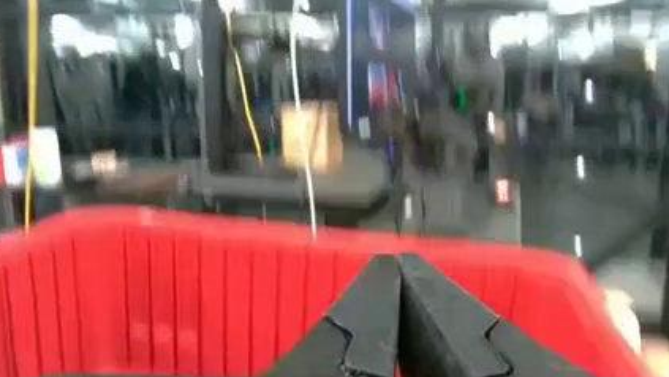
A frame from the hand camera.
What distance is there between the surface at (30, 24) and the surface at (612, 110)? Tell me briefly. Just about 3.92 m.
Find the distance between the surface at (456, 369) and the camera. Tell me briefly. The camera is 0.06 m from the surface at (456, 369).
Would you say the surface at (587, 2) sits under 2 m away from the camera? True or false? False.
Length of the straight line joining the surface at (16, 8) and the surface at (456, 369)? Tell me briefly. It comes to 4.21 m.
The surface at (612, 110) or the surface at (389, 38), farther from camera? Tell me briefly. The more distant is the surface at (612, 110).
